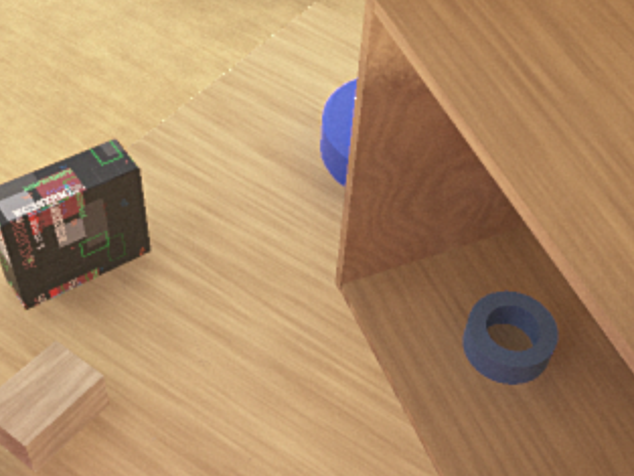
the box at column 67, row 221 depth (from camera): 21 inches
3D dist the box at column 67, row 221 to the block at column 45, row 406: 4 inches
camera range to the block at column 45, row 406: 19 inches
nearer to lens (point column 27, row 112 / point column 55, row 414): Point column 55, row 414
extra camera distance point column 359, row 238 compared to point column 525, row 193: 8 inches
